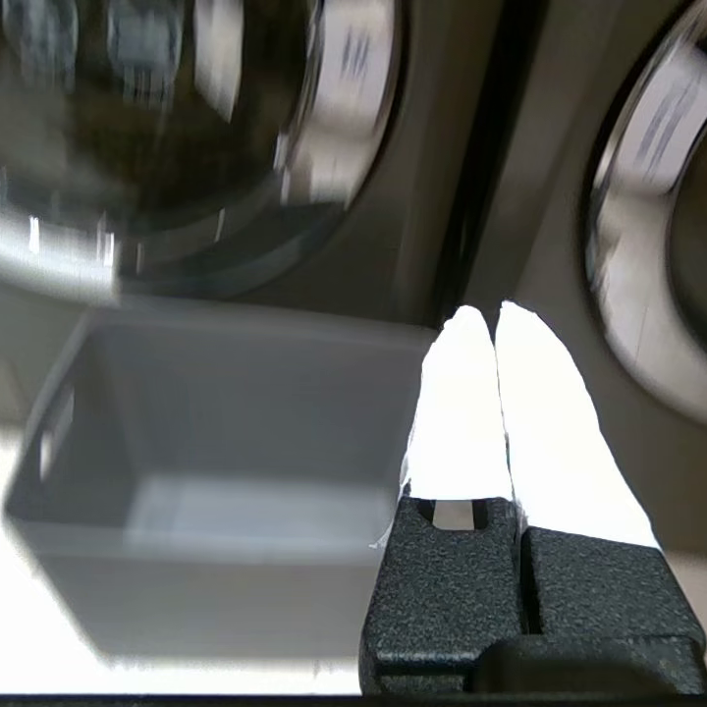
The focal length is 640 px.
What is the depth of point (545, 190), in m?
0.551
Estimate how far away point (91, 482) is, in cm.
65.2
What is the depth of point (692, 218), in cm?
54.2
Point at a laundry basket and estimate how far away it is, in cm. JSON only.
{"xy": [200, 471], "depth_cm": 83.2}
